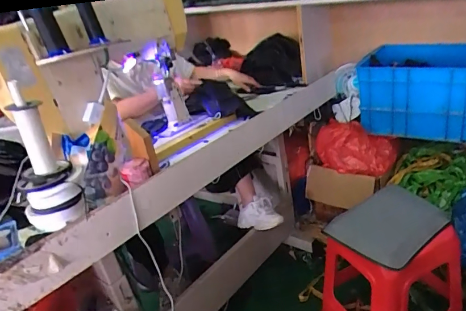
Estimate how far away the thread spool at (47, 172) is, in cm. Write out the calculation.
Edges: (14, 79), (34, 227)
True span ≈ 29.9 cm
Span in the image = √((34 − 14)² + (227 − 79)²) = 149 px
Focal length ≈ 380 px
Distance from the camera = focal length × true span / span in the image = 380 × 29.9 / 149 = 76.3 cm
